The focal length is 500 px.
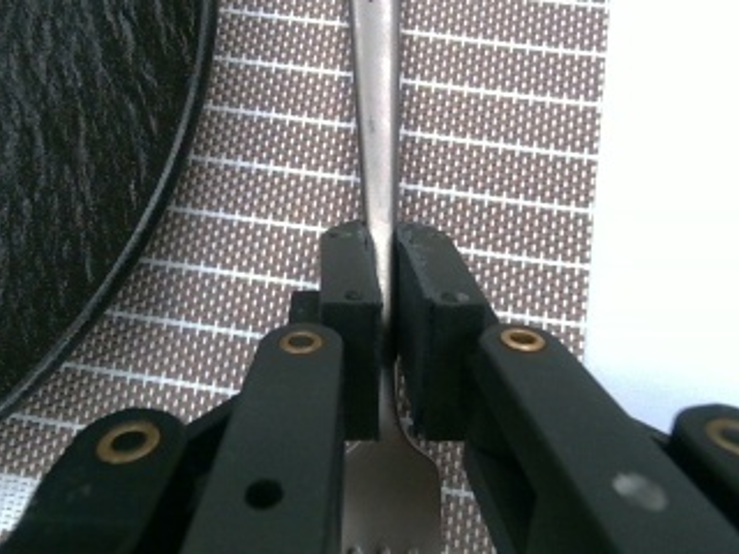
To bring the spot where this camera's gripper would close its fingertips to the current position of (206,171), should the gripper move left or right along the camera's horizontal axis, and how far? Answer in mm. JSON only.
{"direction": "left", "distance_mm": 41}

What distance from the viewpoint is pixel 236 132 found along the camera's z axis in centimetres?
11.6

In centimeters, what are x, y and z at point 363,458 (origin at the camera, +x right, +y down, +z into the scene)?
(-0.1, 3.3, 9.2)

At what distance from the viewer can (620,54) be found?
0.390 feet

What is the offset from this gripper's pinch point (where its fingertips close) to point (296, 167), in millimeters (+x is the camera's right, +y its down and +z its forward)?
(-20, -32, 2)

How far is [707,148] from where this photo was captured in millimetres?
115

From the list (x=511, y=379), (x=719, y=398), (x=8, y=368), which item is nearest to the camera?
(x=511, y=379)

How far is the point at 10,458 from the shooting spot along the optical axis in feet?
0.342

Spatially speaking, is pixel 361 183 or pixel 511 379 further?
pixel 361 183

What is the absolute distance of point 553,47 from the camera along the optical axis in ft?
0.391

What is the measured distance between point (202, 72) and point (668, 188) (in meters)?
0.101

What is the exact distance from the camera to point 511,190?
11.4cm

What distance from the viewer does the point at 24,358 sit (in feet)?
0.281

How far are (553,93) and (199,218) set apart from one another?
86 millimetres

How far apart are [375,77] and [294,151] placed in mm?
25

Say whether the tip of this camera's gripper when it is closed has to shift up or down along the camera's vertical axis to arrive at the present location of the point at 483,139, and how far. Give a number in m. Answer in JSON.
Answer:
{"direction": "up", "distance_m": 0.038}

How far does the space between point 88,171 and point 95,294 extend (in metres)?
0.027

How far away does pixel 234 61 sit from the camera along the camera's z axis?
11.9 cm

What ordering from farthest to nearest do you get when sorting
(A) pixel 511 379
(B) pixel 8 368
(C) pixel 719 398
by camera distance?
(C) pixel 719 398, (B) pixel 8 368, (A) pixel 511 379

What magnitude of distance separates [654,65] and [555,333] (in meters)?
0.067

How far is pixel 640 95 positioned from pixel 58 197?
128 millimetres

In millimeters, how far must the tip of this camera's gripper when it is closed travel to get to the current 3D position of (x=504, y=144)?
46

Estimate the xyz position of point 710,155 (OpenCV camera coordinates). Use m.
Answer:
(0.076, -0.027, 0.115)

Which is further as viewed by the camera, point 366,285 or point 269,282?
point 269,282

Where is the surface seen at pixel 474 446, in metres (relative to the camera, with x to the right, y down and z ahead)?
(0.016, 0.027, 0.079)

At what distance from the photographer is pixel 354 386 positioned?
8.1cm
